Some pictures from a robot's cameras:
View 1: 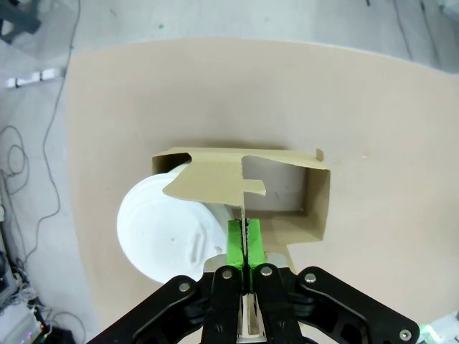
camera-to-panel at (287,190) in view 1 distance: 0.397 metres
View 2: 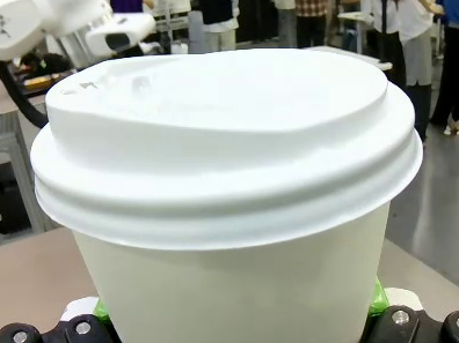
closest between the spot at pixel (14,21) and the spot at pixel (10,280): the spot at pixel (14,21)
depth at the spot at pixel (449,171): 2.756 metres
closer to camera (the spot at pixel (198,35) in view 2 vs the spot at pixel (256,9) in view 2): the spot at pixel (198,35) in view 2
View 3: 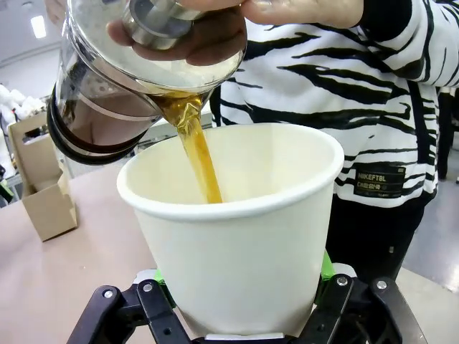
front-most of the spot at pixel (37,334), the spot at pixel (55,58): the spot at pixel (37,334)
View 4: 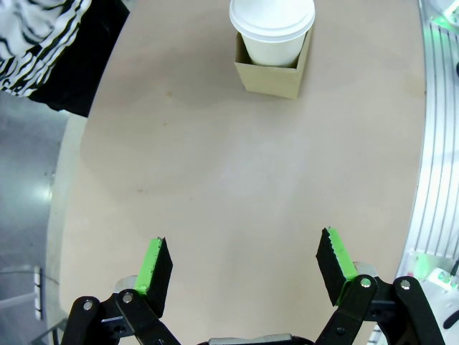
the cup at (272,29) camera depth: 0.204 metres
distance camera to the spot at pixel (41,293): 1.632 metres
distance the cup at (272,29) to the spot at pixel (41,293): 2.443 metres
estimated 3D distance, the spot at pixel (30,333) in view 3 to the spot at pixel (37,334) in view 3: 0.013 metres
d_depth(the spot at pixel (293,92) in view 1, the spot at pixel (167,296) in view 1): 0.274 metres
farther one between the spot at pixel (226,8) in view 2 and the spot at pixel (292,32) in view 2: the spot at pixel (292,32) in view 2
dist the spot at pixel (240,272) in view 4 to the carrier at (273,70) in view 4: 0.290 metres
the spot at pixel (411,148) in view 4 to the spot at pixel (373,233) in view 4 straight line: 0.147 metres
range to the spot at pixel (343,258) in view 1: 0.418 metres
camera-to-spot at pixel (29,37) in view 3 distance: 3.200 metres
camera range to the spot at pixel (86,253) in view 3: 0.355 metres
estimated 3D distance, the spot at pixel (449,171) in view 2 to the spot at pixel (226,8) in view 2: 2.700 metres
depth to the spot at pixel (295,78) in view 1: 0.368 metres
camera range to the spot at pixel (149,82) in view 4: 0.441 metres
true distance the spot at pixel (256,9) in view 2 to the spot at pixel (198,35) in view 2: 2.910 metres
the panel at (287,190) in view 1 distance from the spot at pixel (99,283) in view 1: 0.386 metres
